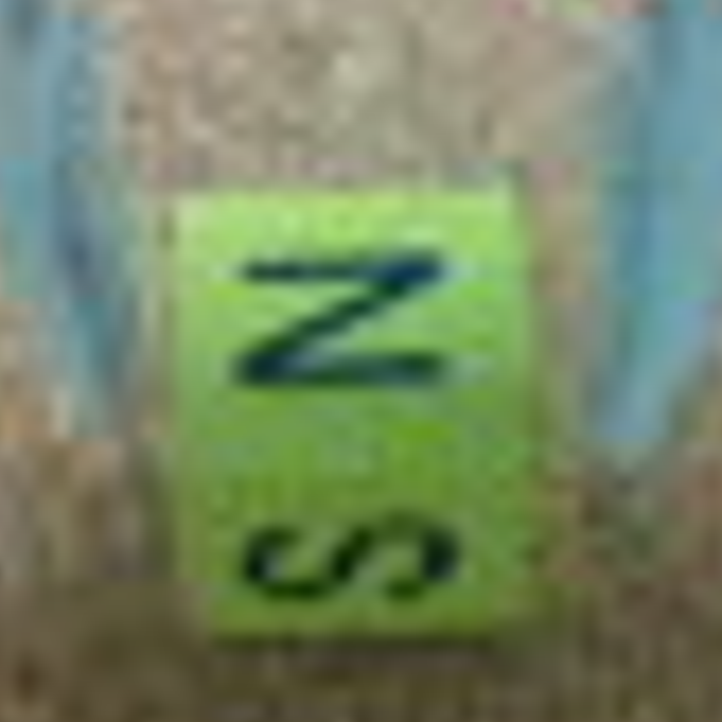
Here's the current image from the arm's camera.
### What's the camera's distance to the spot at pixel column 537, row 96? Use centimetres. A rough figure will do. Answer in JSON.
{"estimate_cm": 24}

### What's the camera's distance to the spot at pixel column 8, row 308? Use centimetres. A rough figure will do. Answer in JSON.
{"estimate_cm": 23}

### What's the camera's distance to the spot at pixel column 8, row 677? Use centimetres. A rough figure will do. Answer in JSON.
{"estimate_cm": 20}

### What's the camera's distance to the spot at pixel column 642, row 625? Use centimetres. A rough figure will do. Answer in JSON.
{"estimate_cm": 20}

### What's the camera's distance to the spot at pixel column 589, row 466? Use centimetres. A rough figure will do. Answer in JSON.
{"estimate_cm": 21}

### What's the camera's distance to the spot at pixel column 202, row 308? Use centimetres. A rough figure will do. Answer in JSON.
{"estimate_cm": 18}

